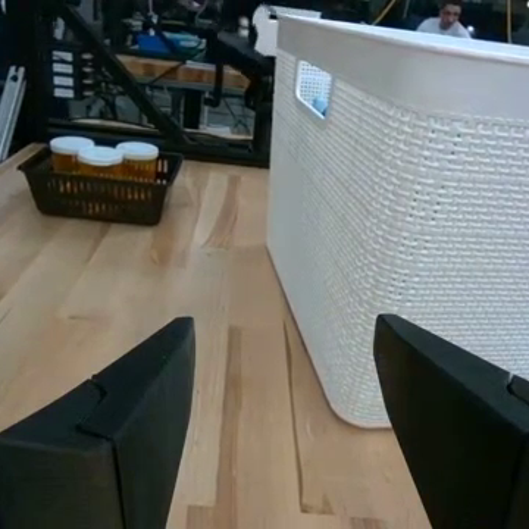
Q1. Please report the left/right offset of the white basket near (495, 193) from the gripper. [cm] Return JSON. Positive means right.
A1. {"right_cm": 9.7}

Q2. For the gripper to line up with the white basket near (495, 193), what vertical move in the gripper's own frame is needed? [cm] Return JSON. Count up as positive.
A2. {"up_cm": 1.2}

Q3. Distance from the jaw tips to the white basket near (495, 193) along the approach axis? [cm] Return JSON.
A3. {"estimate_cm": 11.0}

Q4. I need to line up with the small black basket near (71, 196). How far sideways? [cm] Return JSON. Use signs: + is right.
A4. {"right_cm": -19.2}

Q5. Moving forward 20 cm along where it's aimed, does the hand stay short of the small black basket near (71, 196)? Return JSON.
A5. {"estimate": true}

